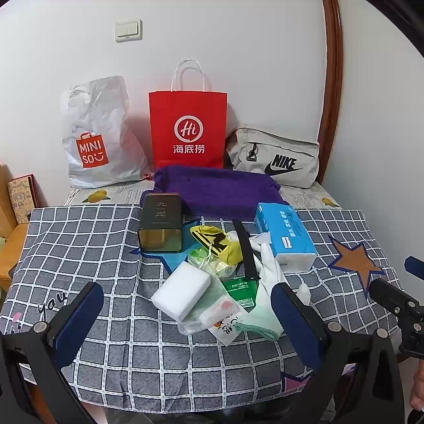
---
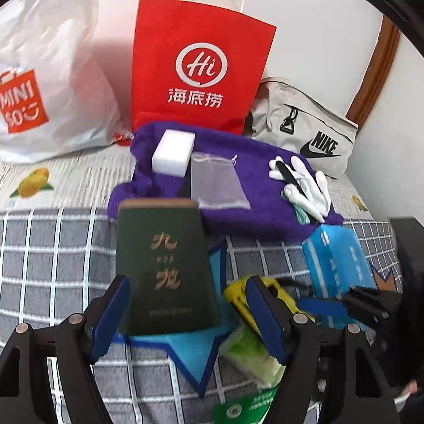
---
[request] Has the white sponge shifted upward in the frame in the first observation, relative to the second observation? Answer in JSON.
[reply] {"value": "no"}
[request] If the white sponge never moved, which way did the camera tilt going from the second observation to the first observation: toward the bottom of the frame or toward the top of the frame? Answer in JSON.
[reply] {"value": "toward the top of the frame"}
